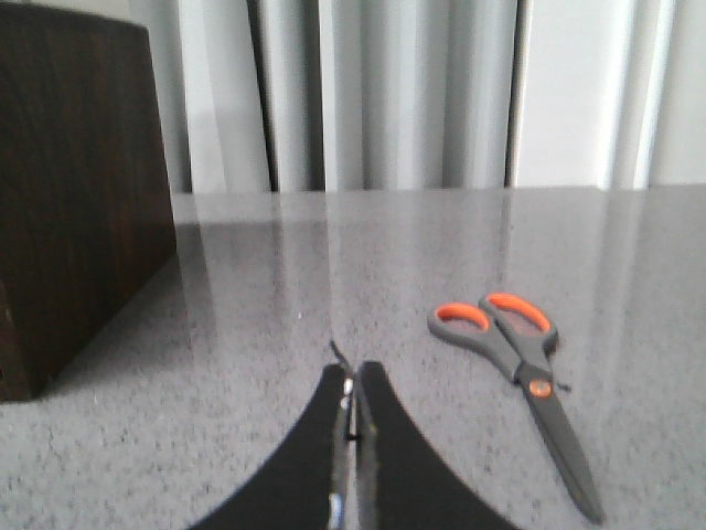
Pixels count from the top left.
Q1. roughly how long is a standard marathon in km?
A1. A standard marathon is about 42.2 km long.

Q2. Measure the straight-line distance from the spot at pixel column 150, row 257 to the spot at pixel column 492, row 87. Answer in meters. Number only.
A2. 0.481

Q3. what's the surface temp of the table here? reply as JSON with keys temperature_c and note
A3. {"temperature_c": null, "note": "can't tell surface temperature from a photo"}

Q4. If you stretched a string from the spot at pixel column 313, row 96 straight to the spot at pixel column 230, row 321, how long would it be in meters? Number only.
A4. 0.434

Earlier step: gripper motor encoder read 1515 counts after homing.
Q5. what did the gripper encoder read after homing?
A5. It read 1515 counts after homing.

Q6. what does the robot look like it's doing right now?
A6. It seems to be getting ready to pick up the scissors, though a single frame can't confirm it.

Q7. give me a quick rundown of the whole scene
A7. A pair of scissors with grey and orange handles lies on a speckled grey surface, right of the dark gripper at the bottom of the view. A dark brown, boxy object stands at the left edge. Pale vertical folds or panels fill the background.

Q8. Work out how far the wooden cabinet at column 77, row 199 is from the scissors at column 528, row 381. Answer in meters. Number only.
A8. 0.288

